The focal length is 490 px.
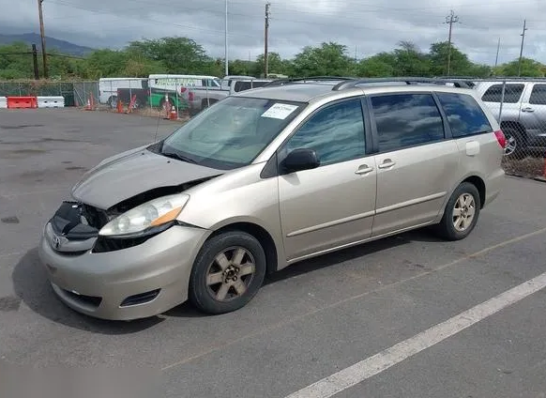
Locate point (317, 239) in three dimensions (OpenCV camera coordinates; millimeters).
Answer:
(379, 347, 4172)

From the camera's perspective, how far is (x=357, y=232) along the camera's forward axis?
4.47m

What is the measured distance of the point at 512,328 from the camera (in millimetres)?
3604

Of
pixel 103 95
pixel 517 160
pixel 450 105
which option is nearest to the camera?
pixel 450 105

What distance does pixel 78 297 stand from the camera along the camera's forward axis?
349 cm

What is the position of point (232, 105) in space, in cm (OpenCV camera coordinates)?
(-40, -92, 481)

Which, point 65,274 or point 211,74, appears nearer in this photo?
point 65,274

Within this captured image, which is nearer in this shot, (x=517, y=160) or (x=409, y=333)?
(x=409, y=333)

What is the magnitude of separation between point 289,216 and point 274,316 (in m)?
0.79

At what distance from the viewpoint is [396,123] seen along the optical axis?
474 centimetres

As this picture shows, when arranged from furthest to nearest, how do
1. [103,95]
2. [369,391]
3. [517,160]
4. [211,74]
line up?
1. [211,74]
2. [103,95]
3. [517,160]
4. [369,391]

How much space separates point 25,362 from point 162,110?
22.9 m

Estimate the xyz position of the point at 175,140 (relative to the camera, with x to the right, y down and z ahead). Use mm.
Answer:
(-933, -563, 4704)

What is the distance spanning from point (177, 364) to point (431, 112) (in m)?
3.59

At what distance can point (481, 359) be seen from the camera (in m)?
3.19

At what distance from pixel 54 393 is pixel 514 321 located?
3.19m

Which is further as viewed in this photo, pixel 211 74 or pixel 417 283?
pixel 211 74

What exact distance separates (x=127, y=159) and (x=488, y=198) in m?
4.03

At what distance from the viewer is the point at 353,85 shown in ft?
15.1

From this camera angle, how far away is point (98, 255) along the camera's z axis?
3.30 meters

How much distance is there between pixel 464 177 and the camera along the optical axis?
528cm

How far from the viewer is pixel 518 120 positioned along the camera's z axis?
10.8 meters

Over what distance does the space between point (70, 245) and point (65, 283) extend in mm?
264
